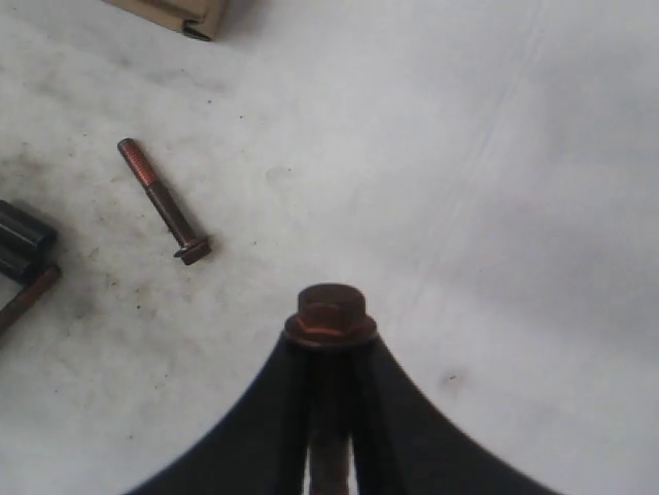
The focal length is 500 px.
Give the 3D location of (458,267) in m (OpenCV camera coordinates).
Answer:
(0.070, 0.023, 0.276)

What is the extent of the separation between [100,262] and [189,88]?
0.112 meters

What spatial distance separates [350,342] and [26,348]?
27.5 centimetres

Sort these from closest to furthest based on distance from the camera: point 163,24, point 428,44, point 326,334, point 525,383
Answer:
point 326,334
point 163,24
point 428,44
point 525,383

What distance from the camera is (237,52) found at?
0.265 m

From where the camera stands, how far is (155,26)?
0.265 meters

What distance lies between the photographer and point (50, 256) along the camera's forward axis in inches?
11.43

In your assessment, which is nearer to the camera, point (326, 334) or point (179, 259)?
point (326, 334)

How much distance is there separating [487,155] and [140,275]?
0.203m

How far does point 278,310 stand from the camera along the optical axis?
28.7 centimetres

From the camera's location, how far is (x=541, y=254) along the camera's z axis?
0.271 meters

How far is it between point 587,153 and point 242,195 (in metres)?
0.183

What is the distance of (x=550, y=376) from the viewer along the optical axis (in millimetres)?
282

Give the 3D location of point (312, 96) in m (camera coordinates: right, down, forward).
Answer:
(-0.009, -0.068, 0.266)

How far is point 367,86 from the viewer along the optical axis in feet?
0.864

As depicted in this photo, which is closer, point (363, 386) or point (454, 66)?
point (363, 386)

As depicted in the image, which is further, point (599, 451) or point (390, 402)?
point (599, 451)

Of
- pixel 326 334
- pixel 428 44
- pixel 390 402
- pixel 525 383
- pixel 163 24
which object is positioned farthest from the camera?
pixel 525 383

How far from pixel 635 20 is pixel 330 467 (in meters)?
0.253

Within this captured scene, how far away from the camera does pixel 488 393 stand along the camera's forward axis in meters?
0.286

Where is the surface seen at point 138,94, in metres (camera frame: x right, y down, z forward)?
(-0.103, -0.070, 0.272)

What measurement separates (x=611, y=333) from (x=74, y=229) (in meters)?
0.303

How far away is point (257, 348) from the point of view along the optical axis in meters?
0.292
